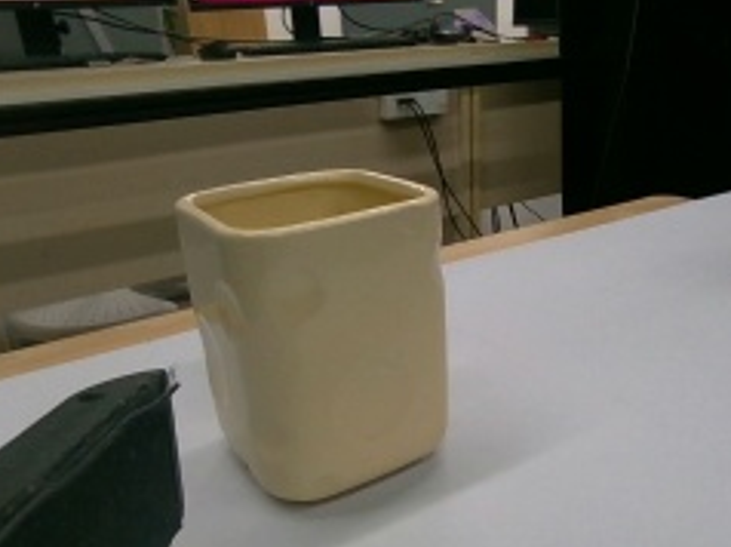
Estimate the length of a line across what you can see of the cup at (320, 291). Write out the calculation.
Physical size: about 13.1 cm
Endpoints: (302, 176), (353, 486)
Size in the image = sqrt((353 - 302)^2 + (486 - 176)^2) = 314 px
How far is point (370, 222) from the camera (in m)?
0.219
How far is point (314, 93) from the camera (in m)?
1.166
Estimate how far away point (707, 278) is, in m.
0.461
